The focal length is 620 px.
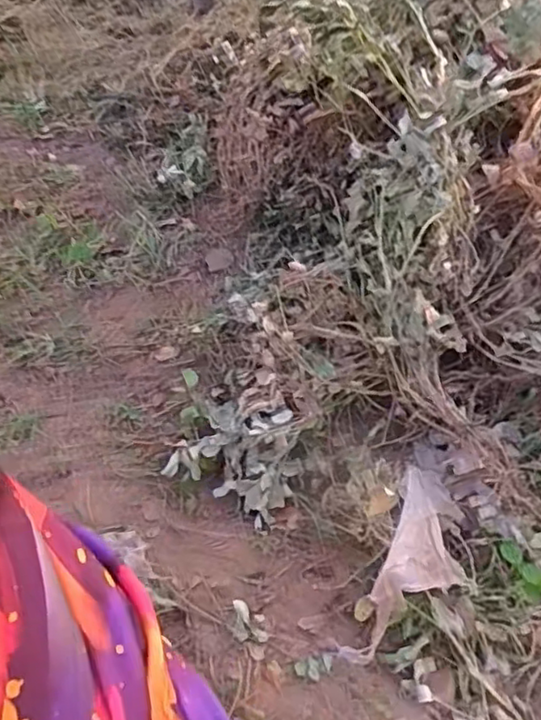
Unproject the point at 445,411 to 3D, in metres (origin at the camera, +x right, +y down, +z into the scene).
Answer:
(0.236, 0.069, 0.831)

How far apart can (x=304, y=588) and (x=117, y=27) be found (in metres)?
1.962

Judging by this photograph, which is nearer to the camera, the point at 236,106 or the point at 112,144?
the point at 236,106

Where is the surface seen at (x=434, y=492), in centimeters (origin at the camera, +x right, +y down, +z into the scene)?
(21.7, 17.5, 81.4)

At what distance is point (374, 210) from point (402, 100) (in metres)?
0.187

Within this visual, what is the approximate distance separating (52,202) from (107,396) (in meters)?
0.597

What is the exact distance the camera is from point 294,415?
2.847 feet

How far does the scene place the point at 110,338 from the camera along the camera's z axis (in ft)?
3.787

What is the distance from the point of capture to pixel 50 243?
1.354m

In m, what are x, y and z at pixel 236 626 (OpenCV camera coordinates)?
(-0.042, 0.338, 0.783)

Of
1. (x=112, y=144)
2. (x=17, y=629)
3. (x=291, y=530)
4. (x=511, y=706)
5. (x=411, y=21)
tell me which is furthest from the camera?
(x=112, y=144)

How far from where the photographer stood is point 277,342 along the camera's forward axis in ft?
2.986

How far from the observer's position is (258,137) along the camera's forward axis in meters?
1.269

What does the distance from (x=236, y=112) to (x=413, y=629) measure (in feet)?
3.436

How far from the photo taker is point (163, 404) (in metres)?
1.025

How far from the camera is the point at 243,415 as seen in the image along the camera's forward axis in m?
0.898

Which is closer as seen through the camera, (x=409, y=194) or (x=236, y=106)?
(x=409, y=194)

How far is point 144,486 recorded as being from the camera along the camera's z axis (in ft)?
3.039

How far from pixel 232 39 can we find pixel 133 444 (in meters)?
1.077

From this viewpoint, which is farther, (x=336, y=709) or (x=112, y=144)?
(x=112, y=144)

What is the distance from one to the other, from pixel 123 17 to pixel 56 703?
238.7 centimetres

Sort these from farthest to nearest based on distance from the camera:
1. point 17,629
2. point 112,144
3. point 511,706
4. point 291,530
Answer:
point 112,144 > point 291,530 > point 511,706 > point 17,629

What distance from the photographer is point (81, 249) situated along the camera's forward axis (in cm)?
130.7
